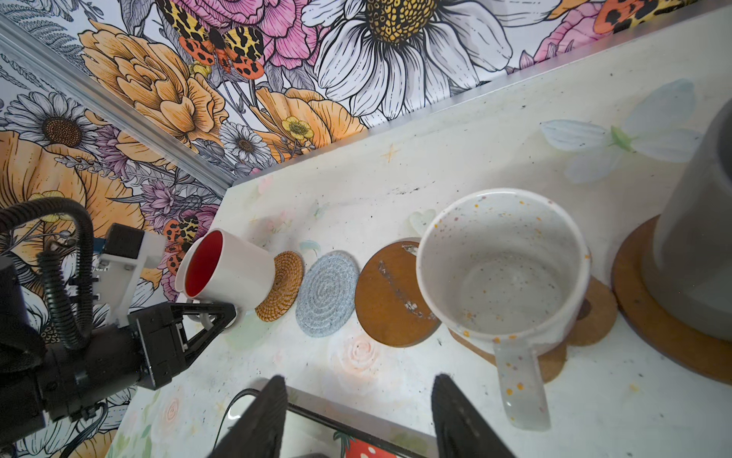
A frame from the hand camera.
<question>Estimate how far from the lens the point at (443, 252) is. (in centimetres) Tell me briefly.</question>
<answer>The estimated depth of the point at (443, 252) from the camera is 19.6cm.</answer>
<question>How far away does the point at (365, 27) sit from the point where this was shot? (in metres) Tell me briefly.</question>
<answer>The point at (365, 27) appears at a camera distance of 0.343m.</answer>
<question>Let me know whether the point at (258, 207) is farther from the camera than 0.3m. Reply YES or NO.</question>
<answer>YES.</answer>
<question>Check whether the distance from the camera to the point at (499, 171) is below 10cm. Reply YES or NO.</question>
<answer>NO.</answer>
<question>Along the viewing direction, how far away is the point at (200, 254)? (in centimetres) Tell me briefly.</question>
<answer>The distance from the camera to the point at (200, 254) is 34.5cm.</answer>
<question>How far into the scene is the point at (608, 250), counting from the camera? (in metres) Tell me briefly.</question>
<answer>Looking through the camera, the point at (608, 250) is about 0.202m away.</answer>
